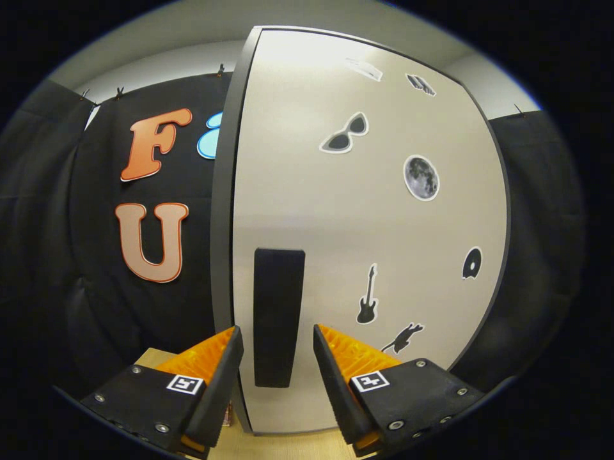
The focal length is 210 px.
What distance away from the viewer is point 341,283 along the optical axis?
0.523ft

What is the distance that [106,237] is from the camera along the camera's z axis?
514 mm

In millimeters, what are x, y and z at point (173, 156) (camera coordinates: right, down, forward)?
(-477, -314, 588)

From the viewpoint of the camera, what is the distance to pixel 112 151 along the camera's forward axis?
19.24 inches

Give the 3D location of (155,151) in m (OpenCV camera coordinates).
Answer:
(-0.556, -0.348, 0.562)

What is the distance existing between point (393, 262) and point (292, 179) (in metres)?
0.12

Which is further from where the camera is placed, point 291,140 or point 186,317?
point 186,317

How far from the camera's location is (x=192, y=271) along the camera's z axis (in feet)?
2.02

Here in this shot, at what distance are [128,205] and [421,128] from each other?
2.809 ft

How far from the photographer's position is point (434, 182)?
17.5 centimetres

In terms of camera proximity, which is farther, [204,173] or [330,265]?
[204,173]

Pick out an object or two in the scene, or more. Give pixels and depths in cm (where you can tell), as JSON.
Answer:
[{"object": "cabinet", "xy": [375, 211], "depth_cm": 16.2}, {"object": "black upright handle", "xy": [278, 315]}]

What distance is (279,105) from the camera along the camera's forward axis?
0.14 metres

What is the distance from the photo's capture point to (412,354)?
7.34 inches

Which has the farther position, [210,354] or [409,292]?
[409,292]

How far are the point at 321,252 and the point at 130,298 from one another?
0.86 m

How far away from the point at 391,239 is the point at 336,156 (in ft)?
0.30

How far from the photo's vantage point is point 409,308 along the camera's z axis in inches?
6.83
